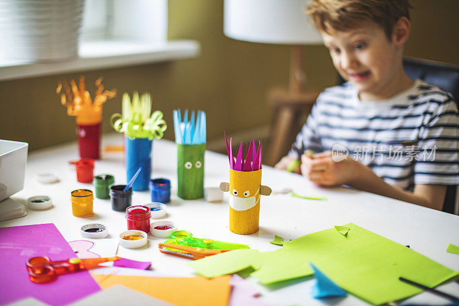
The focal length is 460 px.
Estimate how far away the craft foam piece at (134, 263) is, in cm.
74.0
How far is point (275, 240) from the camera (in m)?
0.822
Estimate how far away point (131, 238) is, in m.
0.813
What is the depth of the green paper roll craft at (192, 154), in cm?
101.1
